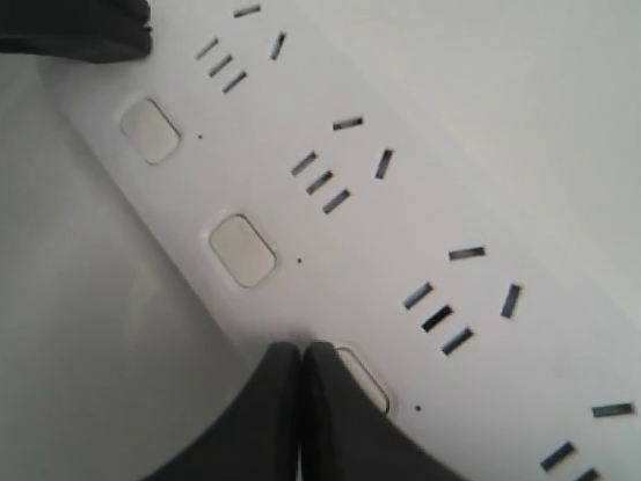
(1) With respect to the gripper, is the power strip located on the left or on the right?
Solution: right
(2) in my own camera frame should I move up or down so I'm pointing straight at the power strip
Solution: up
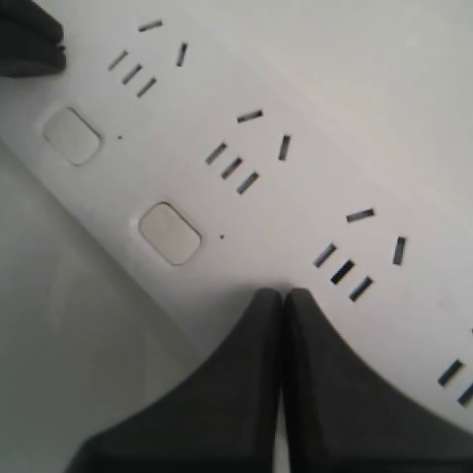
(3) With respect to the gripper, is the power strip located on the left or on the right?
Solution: left
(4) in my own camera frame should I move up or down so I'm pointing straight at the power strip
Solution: up
